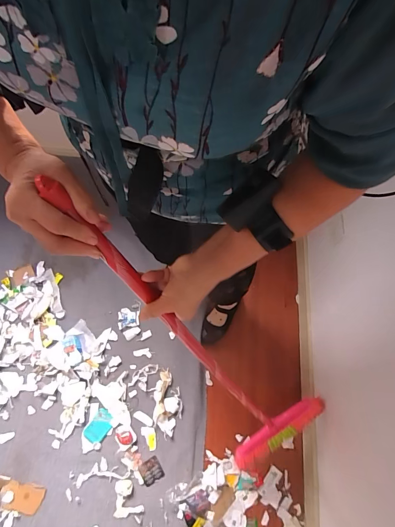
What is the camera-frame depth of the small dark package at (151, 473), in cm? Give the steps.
Edges: (141, 477), (161, 465)
Actual size across the view ≈ 8.3 cm
Apparent size = √((161 - 141)² + (477 - 465)²) = 23 px
Focal length ≈ 300 px
Distance from the camera = focal length × actual size / apparent size = 300 × 8.3 / 23 = 108.3 cm
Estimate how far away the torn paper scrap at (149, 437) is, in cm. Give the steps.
Edges: (148, 426), (150, 451)
Actual size across the view ≈ 9.4 cm
Apparent size = √((150 - 148)² + (451 - 426)²) = 25 px
Distance from the camera = focal length × actual size / apparent size = 300 × 9.4 / 25 = 112.8 cm
